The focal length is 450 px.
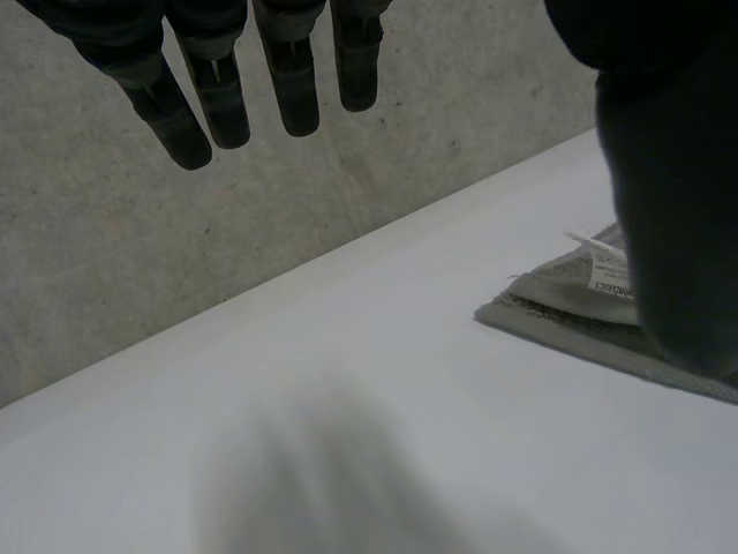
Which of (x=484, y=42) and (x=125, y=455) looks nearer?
(x=125, y=455)

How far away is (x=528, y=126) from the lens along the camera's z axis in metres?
0.819

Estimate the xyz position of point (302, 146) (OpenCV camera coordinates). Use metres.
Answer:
(-0.097, -0.195, 0.653)

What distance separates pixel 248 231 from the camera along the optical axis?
0.639 m

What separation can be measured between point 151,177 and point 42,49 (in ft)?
0.568

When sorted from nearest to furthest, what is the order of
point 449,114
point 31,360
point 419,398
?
point 419,398, point 31,360, point 449,114

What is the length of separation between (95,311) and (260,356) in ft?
0.990

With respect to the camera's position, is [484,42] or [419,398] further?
[484,42]

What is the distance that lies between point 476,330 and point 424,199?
0.469 m

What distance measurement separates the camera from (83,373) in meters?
0.554

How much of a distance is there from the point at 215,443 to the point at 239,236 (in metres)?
0.384

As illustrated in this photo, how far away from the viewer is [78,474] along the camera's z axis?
32.4 cm

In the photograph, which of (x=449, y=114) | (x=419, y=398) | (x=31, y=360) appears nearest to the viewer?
(x=419, y=398)

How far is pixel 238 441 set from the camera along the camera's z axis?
29.3 centimetres

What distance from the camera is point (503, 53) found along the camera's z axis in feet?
2.531

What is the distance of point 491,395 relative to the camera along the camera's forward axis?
247 mm

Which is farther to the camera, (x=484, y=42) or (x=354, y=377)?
(x=484, y=42)

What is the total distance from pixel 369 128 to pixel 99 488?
1.869 feet

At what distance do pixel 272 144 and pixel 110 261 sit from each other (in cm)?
26.3

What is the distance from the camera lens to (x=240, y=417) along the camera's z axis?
32.2 cm

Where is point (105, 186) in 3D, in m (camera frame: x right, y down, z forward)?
(-0.328, -0.117, 0.557)

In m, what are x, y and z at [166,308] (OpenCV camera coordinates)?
(-0.275, 0.038, 0.609)

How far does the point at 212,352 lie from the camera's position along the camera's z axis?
1.521ft
